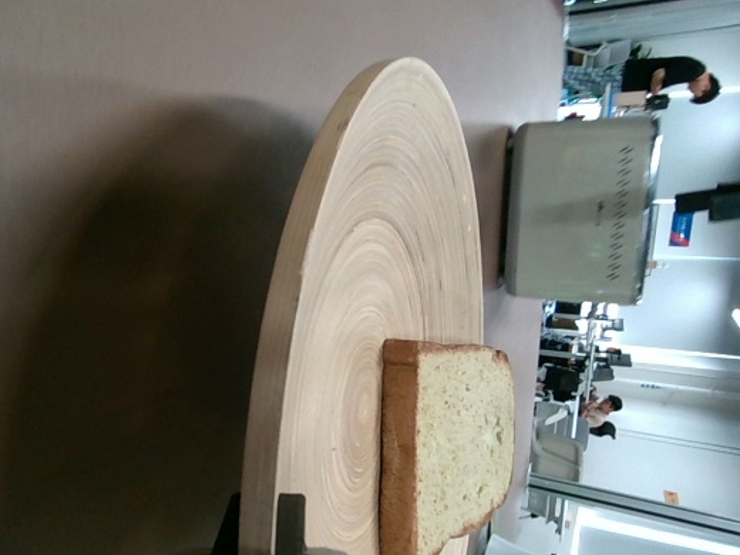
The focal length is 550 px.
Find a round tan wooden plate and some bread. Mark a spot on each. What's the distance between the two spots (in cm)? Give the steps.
Round tan wooden plate: pixel (377, 262), depth ≈ 25.0 cm
Bread: pixel (447, 393), depth ≈ 29.8 cm
Offset across the image ≈ 7.9 cm
Depth offset = 29.8 − 25.0 = 4.8 cm
Distance = √(offset across the image² + depth offset²) = √(7.9² + 4.8²) = 9.2 cm
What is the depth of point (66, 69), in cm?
15.4
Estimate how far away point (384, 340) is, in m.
0.27
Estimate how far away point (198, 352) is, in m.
0.21
